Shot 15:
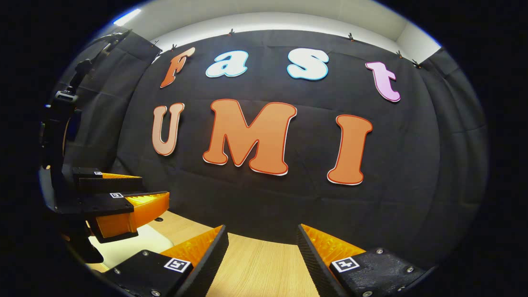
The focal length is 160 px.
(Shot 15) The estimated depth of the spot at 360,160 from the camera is 0.53 m.
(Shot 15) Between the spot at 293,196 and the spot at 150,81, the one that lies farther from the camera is the spot at 150,81.
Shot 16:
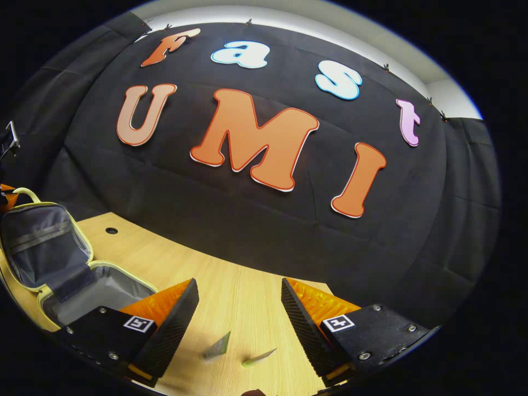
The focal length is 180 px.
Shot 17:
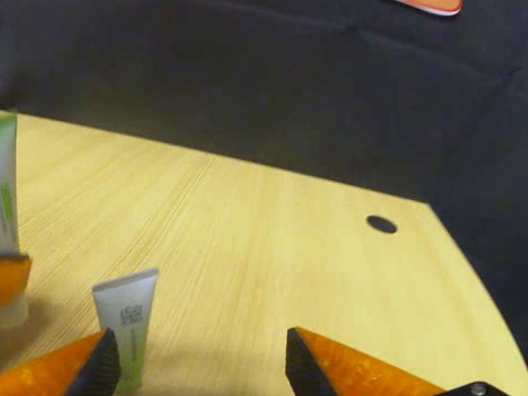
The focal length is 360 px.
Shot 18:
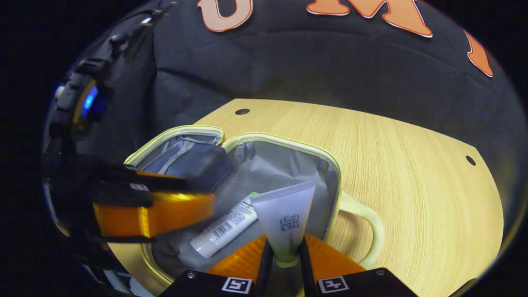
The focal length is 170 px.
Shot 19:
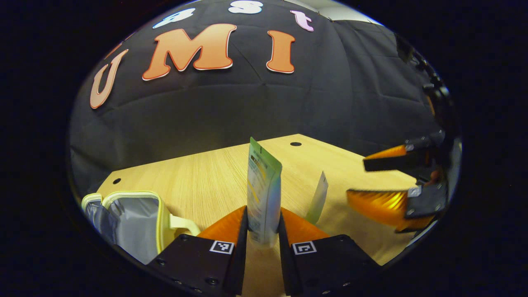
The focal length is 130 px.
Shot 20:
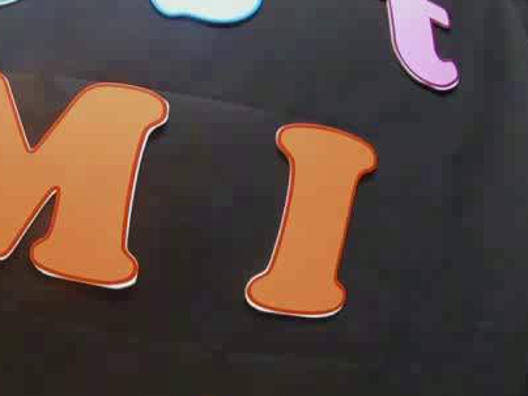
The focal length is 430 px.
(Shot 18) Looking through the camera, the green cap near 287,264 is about 0.11 m away.
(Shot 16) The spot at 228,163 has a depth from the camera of 0.57 m.
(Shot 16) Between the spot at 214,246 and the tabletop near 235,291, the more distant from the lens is the spot at 214,246.
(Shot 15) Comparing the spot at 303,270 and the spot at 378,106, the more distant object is the spot at 378,106.
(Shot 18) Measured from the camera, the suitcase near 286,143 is 0.29 m away.
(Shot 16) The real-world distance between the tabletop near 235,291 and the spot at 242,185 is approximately 0.41 m.
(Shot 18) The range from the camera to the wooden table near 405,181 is 0.25 m.
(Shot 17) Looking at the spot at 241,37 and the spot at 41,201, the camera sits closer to the spot at 41,201.
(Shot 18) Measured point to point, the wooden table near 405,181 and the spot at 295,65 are 0.50 m apart.
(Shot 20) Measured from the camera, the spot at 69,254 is 0.53 m away.
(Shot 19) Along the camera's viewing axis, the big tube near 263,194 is 0.10 m out.
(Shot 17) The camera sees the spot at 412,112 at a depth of 0.57 m.
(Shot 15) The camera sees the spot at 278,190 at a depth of 0.59 m.
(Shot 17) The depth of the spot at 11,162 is 0.16 m.
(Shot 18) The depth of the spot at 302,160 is 0.29 m.
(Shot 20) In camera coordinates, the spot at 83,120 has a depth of 0.54 m.
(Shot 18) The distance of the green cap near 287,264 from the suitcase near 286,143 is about 0.22 m.
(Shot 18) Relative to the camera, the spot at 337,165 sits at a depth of 0.22 m.
